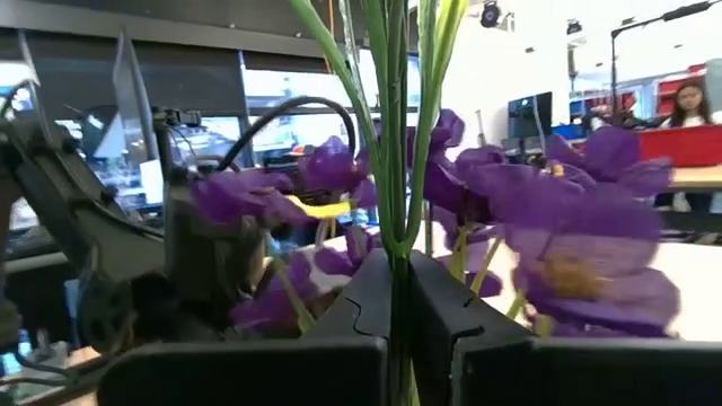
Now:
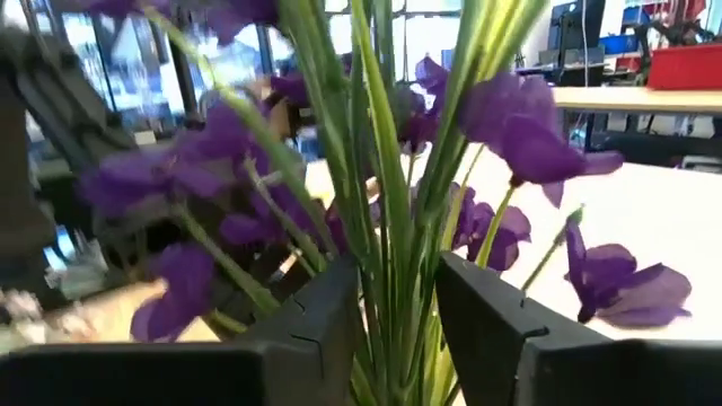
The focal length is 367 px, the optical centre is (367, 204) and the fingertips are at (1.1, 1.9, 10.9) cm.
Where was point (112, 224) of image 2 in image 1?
[96, 293]
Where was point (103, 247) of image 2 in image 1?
[76, 334]
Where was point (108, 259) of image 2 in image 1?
[88, 334]
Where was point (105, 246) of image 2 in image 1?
[88, 321]
